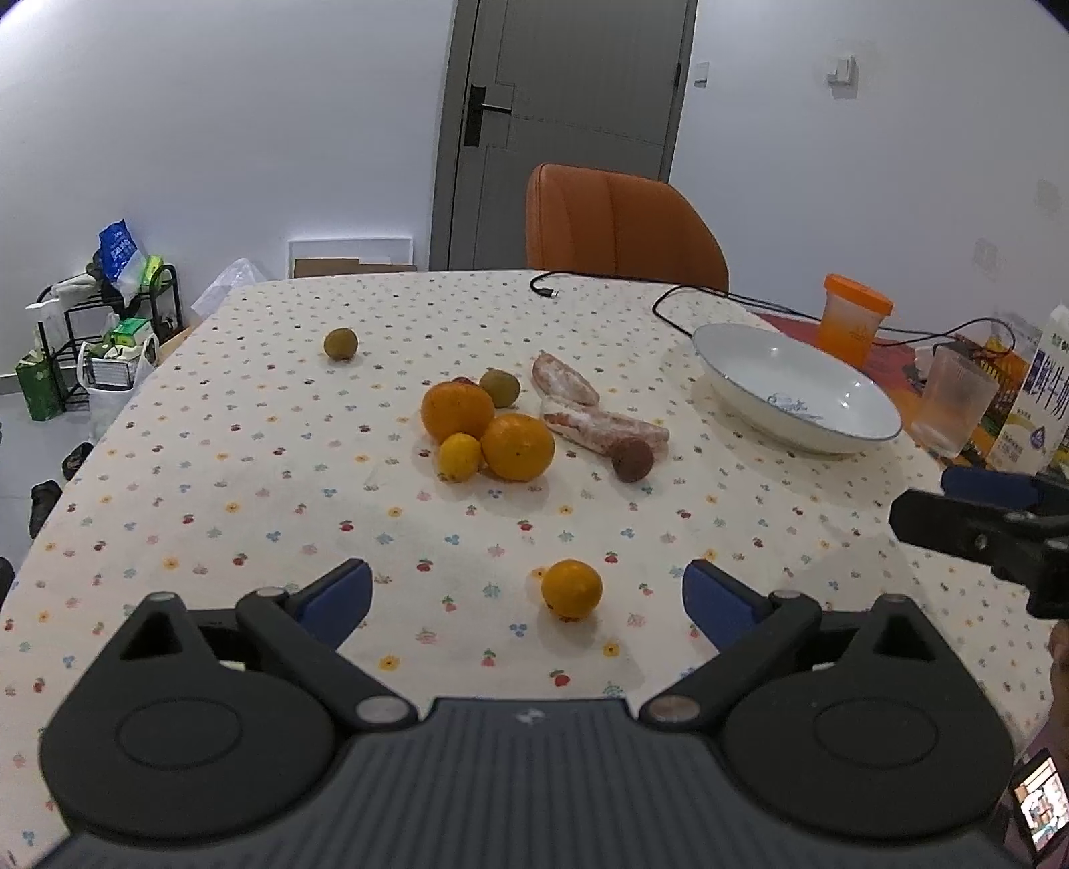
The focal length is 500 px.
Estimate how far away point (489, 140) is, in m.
1.512
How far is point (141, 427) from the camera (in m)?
0.269
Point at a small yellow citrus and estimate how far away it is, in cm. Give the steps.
Position in the image: (460, 457)
Edges: (460, 433), (460, 482)
Span in the image = 482 - 433 = 49 px
Actual span: about 2.6 cm
Depth = focal length * actual span / span in the image = 500 * 2.6 / 49 = 26.5 cm
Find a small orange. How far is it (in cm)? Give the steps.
Position in the image: (570, 589)
Edges: (571, 559), (571, 622)
Span in the image = 622 - 559 = 63 px
Actual span: about 2.7 cm
Depth = focal length * actual span / span in the image = 500 * 2.7 / 63 = 21.4 cm
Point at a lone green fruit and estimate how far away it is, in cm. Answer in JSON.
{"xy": [340, 344], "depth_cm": 37.2}
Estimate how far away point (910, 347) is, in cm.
78.2
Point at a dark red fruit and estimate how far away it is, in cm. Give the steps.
Position in the image: (633, 459)
Edges: (626, 437), (640, 480)
Span in the image = sqrt((640 - 626)^2 + (480 - 437)^2) = 45 px
Actual span: about 2.6 cm
Depth = focal length * actual span / span in the image = 500 * 2.6 / 45 = 28.9 cm
